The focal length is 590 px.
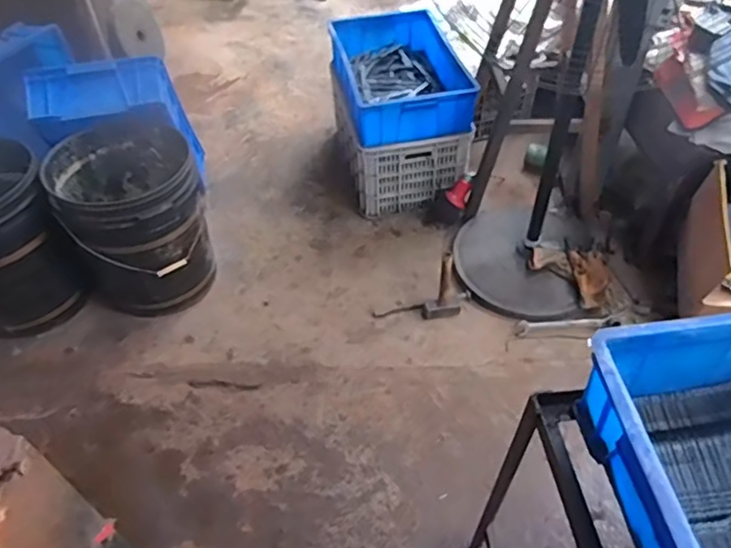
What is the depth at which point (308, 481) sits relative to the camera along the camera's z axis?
136.6 cm

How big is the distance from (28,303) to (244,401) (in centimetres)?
69.2

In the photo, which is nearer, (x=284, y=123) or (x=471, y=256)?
(x=471, y=256)

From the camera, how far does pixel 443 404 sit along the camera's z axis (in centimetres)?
148.7

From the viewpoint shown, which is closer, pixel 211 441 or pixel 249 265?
pixel 211 441

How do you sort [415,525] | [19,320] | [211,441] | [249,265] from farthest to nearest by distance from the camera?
[249,265], [19,320], [211,441], [415,525]

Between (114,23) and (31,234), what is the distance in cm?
127.2

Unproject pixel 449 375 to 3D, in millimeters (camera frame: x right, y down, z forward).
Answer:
(221, 266, 1543)

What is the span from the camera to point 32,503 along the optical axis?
0.644 metres

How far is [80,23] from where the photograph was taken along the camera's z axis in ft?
7.053

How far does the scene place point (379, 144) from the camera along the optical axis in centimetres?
177.4

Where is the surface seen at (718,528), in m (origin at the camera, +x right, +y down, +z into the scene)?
(0.376, 0.271, 0.616)

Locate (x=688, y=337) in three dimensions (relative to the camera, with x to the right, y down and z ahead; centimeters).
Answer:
(35.2, 6.9, 63.3)

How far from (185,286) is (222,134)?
2.788 feet

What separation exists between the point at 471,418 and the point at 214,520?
64.2cm

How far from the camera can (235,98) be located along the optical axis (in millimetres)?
2531

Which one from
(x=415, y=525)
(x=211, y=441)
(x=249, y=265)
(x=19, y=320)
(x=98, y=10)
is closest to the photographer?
(x=415, y=525)

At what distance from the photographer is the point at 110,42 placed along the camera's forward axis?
235.2 cm

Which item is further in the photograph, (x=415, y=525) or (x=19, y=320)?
(x=19, y=320)

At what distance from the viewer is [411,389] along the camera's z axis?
152.0cm

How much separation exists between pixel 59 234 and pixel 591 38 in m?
1.502

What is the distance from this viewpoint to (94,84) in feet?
5.314

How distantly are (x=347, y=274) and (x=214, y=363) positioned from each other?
472mm
